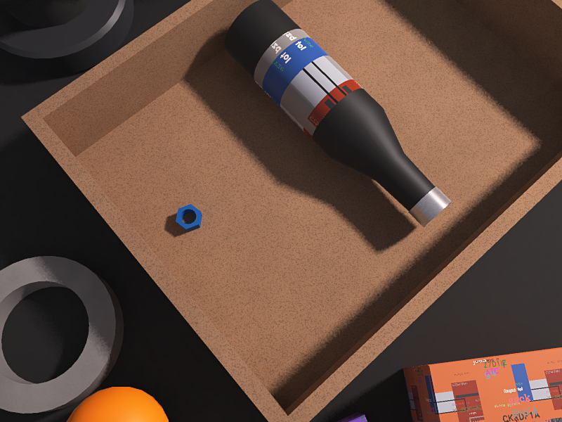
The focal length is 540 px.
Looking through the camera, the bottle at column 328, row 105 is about 42.7 centimeters away.
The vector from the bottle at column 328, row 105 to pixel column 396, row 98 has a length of 9.9 centimeters.
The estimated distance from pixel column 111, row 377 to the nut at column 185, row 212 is 14.2 centimeters.
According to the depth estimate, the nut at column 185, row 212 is 45.2 centimeters from the camera.
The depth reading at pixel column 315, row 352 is 42.5 centimeters.
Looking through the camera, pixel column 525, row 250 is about 45.7 centimeters away.
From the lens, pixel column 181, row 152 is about 47.4 centimeters away.
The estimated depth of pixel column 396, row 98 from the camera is 49.5 centimeters.
